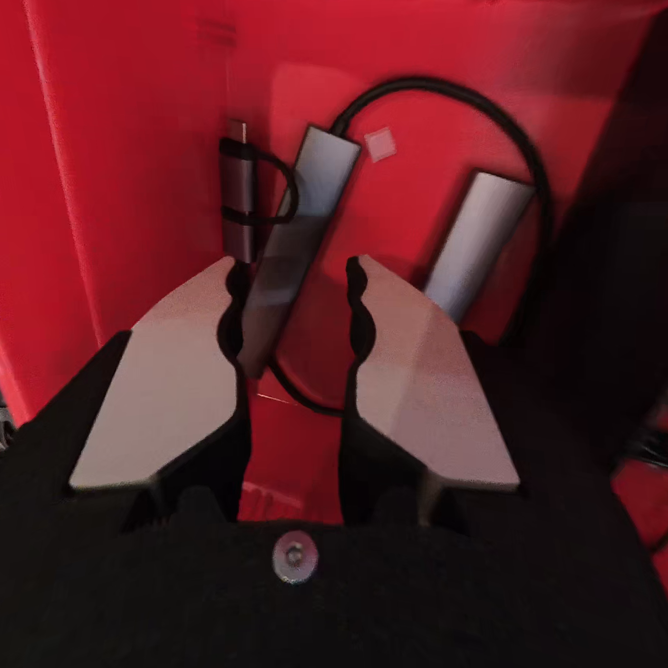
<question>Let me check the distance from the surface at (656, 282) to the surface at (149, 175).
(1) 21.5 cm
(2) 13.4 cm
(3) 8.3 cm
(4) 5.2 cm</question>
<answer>2</answer>
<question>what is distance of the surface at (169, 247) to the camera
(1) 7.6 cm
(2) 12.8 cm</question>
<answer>2</answer>
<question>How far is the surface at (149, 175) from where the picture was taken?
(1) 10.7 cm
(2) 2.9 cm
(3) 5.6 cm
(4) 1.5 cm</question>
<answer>1</answer>
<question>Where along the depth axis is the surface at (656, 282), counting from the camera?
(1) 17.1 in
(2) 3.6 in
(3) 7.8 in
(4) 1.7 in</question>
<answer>2</answer>
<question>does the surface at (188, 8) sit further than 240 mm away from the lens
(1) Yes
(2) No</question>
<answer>2</answer>
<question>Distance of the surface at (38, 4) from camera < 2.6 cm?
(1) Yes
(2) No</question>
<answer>2</answer>
